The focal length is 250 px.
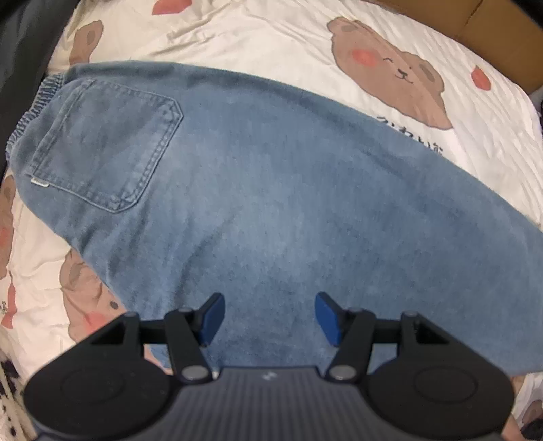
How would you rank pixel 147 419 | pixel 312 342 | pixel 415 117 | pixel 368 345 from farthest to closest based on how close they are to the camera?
pixel 415 117 → pixel 312 342 → pixel 368 345 → pixel 147 419

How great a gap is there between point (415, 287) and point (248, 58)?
0.354 m

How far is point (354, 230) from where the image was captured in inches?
9.51

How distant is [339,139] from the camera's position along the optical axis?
0.259 m

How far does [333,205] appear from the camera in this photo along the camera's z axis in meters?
0.245

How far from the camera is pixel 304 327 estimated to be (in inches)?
8.31

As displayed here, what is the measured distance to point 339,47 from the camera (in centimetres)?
28.6

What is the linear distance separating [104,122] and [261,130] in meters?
0.179

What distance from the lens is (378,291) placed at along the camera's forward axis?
0.230m

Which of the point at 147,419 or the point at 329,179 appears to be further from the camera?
the point at 329,179

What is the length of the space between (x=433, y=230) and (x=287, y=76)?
10.20 inches

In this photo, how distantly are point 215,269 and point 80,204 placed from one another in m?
0.158

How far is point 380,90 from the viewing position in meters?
0.278

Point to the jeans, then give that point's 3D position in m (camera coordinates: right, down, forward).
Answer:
[272, 210], at (-0.001, -0.017, 0.236)

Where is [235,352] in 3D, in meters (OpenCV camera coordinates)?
(-0.035, 0.113, 0.207)

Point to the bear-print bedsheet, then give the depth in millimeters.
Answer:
(288, 44), 284 millimeters

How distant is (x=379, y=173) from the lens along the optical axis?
0.254m

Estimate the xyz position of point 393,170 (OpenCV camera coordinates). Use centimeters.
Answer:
(13.6, -6.5, 25.4)

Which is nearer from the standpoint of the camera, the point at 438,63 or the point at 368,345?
the point at 368,345
